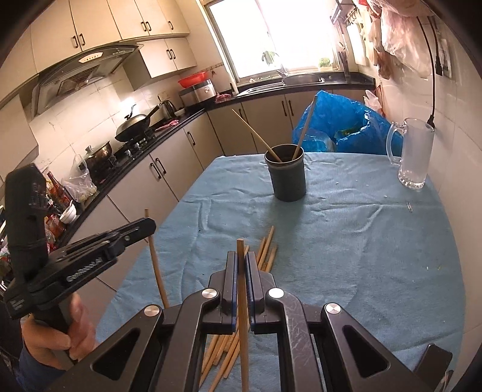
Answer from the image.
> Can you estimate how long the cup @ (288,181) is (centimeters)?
12.4
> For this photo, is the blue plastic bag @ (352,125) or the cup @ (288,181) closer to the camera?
cup
